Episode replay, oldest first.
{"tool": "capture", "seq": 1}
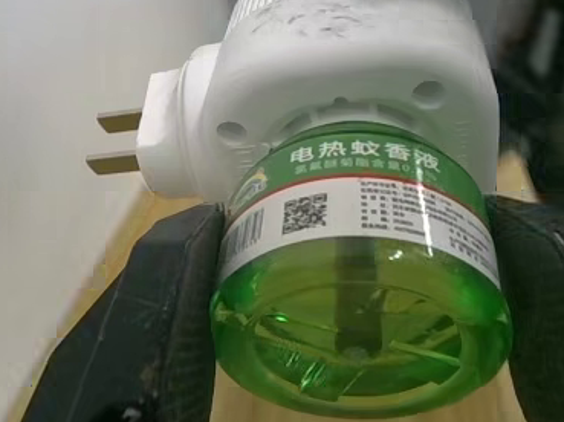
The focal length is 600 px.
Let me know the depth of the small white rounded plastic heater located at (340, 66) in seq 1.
approximately 8.8 cm
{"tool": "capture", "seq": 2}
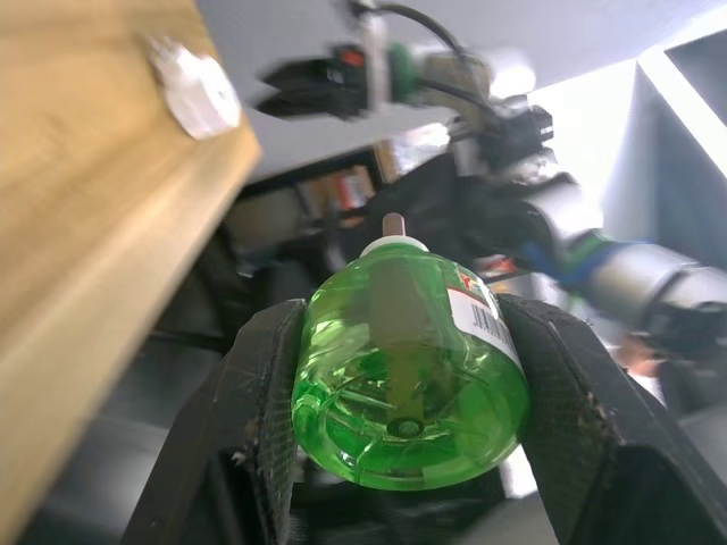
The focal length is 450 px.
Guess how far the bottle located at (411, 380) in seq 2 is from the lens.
approximately 7.3 cm
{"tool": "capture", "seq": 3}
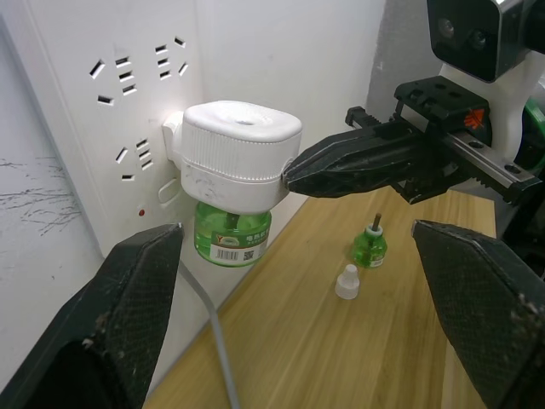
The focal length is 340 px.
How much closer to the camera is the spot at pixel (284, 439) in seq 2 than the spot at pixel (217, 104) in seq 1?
2.1 cm
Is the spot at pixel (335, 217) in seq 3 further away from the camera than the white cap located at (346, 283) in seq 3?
yes
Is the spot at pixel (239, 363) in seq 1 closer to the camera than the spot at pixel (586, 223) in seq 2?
yes
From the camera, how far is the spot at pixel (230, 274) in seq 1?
approximately 7.8 cm
